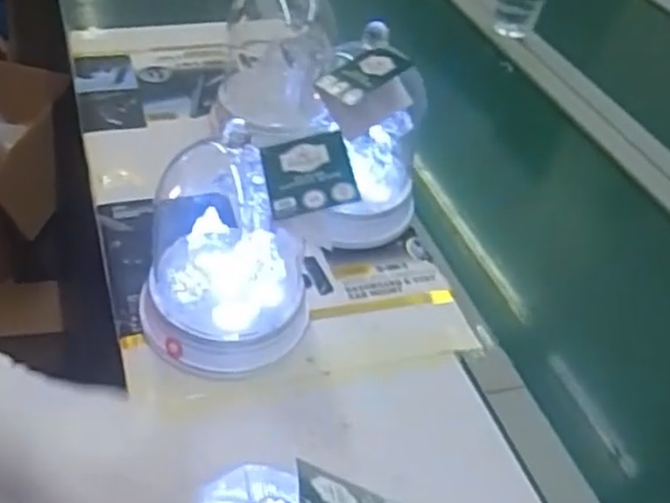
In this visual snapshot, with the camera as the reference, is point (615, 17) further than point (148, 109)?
Yes

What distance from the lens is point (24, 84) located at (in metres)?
1.335

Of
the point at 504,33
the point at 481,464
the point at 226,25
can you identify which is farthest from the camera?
the point at 504,33

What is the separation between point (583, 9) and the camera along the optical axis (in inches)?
57.63

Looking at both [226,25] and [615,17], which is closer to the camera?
[226,25]

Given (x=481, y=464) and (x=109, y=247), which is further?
(x=109, y=247)

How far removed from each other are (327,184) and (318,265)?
232 mm

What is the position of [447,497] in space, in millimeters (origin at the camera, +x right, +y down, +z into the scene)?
(86, 192, 566)

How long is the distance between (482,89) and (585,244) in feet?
1.008

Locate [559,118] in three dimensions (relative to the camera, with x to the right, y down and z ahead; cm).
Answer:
(35.2, -21.4, 117.0)

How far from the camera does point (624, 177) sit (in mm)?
1075

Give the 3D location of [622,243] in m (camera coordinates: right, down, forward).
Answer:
(0.426, -0.014, 1.117)

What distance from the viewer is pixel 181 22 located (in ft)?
3.415

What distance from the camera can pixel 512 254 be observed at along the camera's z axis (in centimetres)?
129.6

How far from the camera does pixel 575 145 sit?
1173 mm

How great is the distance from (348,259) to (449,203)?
0.585 m

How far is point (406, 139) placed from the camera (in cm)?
133.1

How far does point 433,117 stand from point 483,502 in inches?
33.77

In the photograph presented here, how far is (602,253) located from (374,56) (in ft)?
2.219

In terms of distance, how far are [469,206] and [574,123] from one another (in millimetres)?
245

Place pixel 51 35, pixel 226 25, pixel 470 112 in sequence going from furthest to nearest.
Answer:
1. pixel 51 35
2. pixel 470 112
3. pixel 226 25

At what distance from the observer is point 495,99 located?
4.018 feet

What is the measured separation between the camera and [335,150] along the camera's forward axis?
1.700 ft
